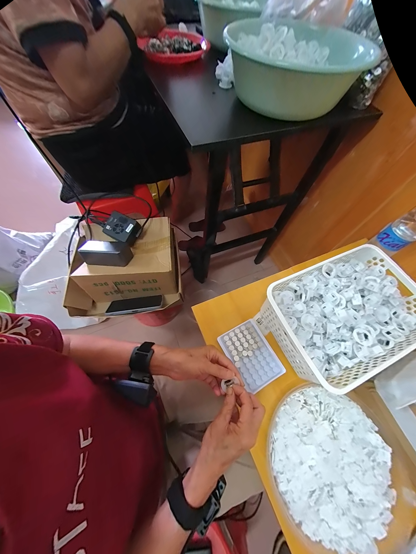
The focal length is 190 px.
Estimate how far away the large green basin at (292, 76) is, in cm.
44.6
